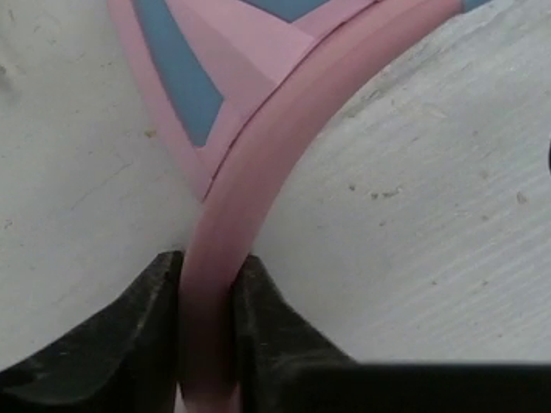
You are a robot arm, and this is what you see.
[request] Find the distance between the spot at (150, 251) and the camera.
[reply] 0.148m
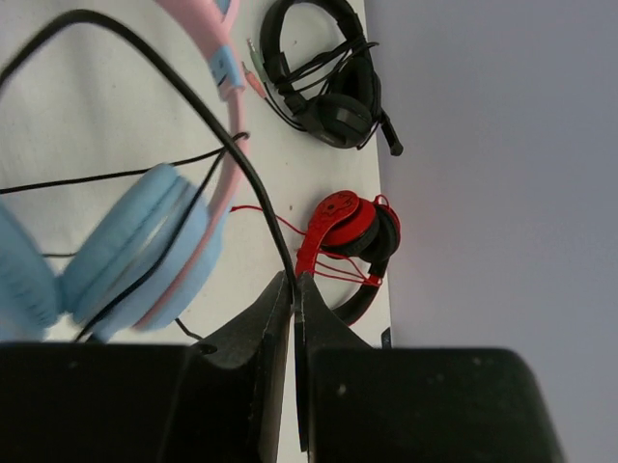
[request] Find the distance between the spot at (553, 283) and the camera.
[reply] 0.511m
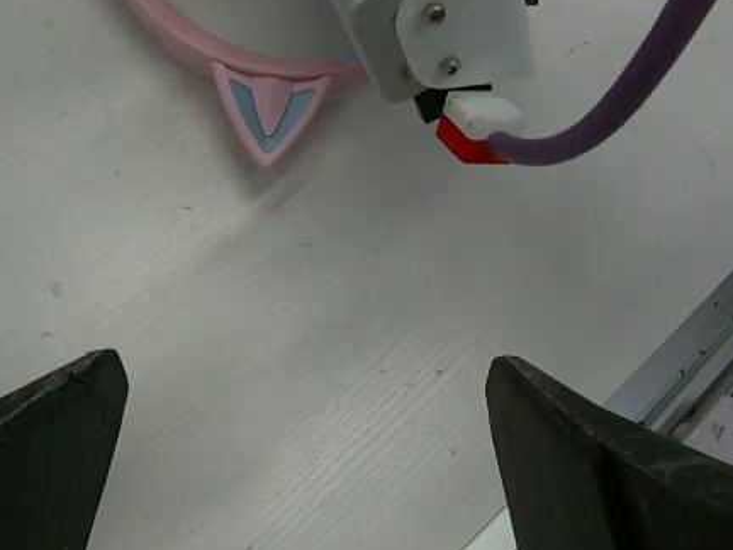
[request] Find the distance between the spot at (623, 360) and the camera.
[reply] 0.354m
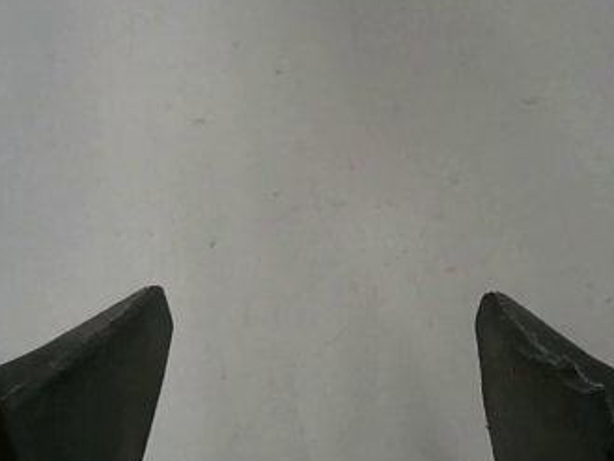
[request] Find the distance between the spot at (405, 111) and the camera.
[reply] 0.326m
